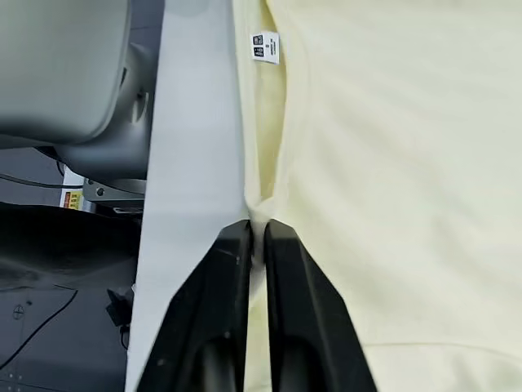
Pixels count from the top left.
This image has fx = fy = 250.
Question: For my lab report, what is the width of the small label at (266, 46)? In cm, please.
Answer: 1.7

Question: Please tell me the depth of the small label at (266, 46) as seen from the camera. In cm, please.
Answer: 15.1

